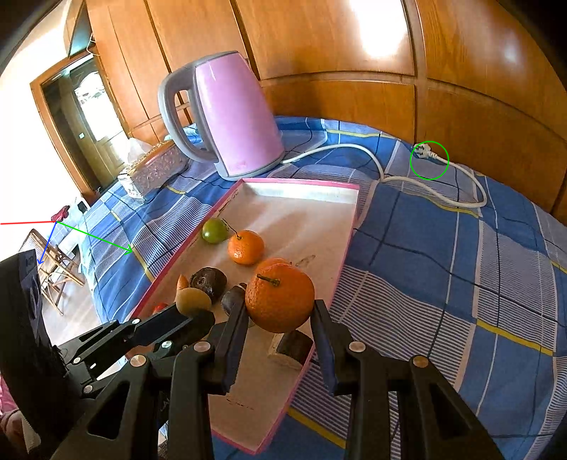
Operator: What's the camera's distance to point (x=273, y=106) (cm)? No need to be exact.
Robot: 48 cm
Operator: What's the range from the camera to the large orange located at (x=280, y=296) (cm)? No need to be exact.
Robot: 10 cm
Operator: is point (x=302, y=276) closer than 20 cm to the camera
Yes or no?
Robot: yes
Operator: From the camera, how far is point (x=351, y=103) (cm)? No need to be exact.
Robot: 36 cm
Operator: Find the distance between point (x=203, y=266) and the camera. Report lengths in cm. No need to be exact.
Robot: 26 cm
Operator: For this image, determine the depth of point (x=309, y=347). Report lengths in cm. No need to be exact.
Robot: 15 cm
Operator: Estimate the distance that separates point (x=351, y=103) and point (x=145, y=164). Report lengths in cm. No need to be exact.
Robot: 49 cm
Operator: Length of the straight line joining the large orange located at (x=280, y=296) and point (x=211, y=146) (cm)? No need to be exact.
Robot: 33 cm
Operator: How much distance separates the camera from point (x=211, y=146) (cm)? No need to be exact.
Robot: 34 cm
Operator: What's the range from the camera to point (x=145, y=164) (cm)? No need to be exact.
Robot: 43 cm
